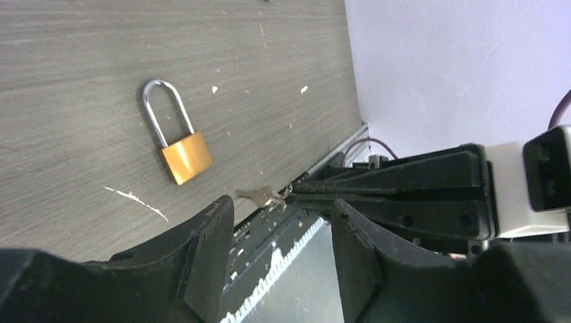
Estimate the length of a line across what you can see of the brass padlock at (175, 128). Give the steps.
Real size ~ 11.5 cm
Endpoints: (156, 79), (194, 175)
Size in the image = sqrt((194 - 156)**2 + (175 - 79)**2) = 103 px
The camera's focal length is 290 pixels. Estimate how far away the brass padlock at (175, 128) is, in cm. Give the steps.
Distance = focal length * real size / size in the image = 290 * 11.5 / 103 = 32.4 cm
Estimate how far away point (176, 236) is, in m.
0.088
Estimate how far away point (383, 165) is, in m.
0.252
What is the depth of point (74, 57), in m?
0.255
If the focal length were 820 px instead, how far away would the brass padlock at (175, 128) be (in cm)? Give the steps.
Distance = focal length * real size / size in the image = 820 * 11.5 / 103 = 91.6 cm
